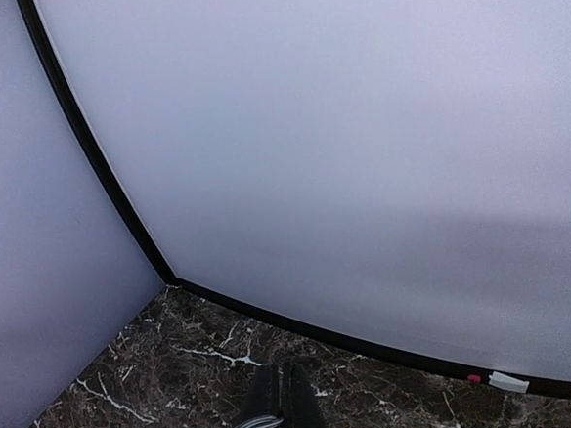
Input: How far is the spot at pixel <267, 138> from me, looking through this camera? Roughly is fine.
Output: 15 inches.
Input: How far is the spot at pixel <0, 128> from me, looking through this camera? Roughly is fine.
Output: 20 inches.
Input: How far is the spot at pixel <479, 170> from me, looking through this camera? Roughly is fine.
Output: 11 inches.
